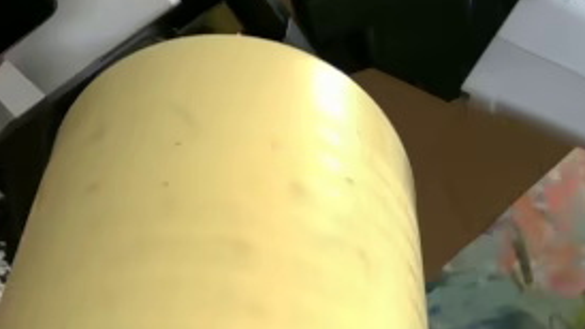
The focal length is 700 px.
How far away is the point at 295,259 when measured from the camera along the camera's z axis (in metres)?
0.08

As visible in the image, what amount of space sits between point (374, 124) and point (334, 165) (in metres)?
0.02

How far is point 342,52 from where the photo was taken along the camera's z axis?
0.25 meters

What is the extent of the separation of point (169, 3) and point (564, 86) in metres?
0.16

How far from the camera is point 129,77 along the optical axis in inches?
4.22

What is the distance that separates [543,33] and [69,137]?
8.05 inches

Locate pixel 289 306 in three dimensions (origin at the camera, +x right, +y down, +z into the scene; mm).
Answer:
(-1, 16, 79)

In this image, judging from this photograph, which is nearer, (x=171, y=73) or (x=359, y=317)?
(x=359, y=317)

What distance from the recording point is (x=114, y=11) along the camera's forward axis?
180mm

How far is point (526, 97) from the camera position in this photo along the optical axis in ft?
0.90

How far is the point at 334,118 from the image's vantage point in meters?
0.11

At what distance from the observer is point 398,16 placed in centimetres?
24.0

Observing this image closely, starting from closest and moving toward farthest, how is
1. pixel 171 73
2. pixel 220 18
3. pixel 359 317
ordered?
pixel 359 317 < pixel 171 73 < pixel 220 18

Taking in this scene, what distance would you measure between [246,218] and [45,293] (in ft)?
0.09

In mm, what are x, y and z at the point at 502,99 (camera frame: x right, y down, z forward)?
(78, -24, 273)

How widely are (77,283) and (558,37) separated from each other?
22.7 centimetres

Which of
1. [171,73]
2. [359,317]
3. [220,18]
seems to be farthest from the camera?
[220,18]

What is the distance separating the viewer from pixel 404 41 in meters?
0.25

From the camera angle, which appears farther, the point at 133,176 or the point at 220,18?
the point at 220,18

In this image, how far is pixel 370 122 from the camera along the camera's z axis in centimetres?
11.4

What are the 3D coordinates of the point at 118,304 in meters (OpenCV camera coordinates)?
(-0.020, 0.016, 0.076)

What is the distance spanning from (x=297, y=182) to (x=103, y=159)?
2.7 cm
